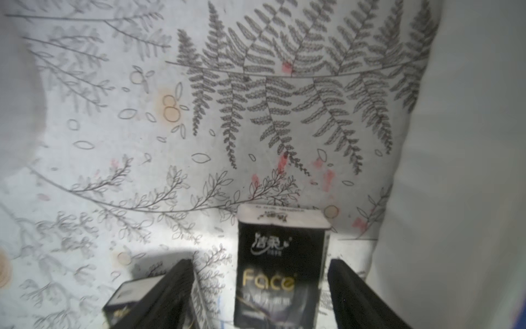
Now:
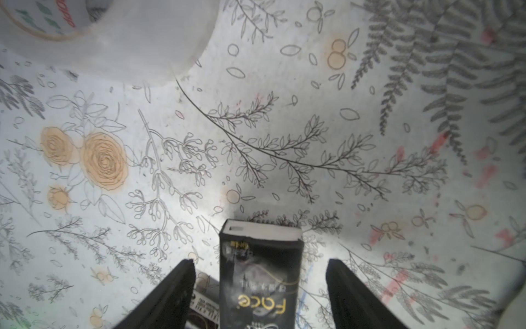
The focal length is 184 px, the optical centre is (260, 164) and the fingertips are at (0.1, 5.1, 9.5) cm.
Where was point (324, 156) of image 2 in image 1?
[193, 200]
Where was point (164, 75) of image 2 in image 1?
[13, 164]
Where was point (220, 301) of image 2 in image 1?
out of view
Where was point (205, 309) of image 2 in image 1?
out of view
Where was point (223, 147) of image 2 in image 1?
[98, 216]
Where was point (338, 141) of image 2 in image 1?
[200, 183]
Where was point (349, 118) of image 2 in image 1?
[202, 161]
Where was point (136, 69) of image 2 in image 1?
out of view
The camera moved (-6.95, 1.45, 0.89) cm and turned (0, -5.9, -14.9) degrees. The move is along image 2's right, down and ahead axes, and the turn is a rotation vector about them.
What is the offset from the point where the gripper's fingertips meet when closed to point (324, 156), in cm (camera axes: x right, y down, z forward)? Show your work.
In image 1: (193, 200)
Lens distortion: small
Without the rotation = (193, 200) rotated by (0, 5.9, 14.9) degrees = (207, 183)
Parallax in x = 207 − 324 = -117 px
Pixels from centre = 207 − 260 = -53 px
Depth = (focal length × move right − pixels from centre × move ahead) ÷ parallax = (184 × (-6.95) − (-53) × 0.89) ÷ (-117) = (-1278.8 − (-47.17)) ÷ (-117) = -1231.63 ÷ (-117) = 10.5 cm
Right of the camera = (x − centre x) × depth ÷ focal length = (324 − 260) × 10.5 ÷ 184 = 3.7 cm
Down from the camera = (y − centre y) × depth ÷ focal length = (156 − 164) × 10.5 ÷ 184 = -0.5 cm
Offset = (right, down, depth) − fingertips = (3.7, -0.5, 10.5) − (0.1, 5.1, 9.5) = (3.6, -5.6, 1.0) cm
Between the fingers? no
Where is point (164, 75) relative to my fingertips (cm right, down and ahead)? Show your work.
In image 1: (13, 164)
Lens distortion: small
Without the rotation = (13, 164) rotated by (0, 5.9, 14.9) degrees = (67, 110)
Parallax in x = 67 − 164 = -97 px
Pixels from centre = 67 − 260 = -193 px
Depth = (focal length × move right − pixels from centre × move ahead) ÷ parallax = (184 × (-6.95) − (-193) × 0.89) ÷ (-97) = (-1278.8 − (-171.77)) ÷ (-97) = -1107.03 ÷ (-97) = 11.4 cm
Right of the camera ≈ -5.9 cm
Down from the camera ≈ -5.1 cm
Offset = (right, down, depth) − fingertips = (-5.9, -5.1, 11.4) − (0.1, 5.1, 9.5) = (-6.0, -10.2, 1.9) cm
Between the fingers? no
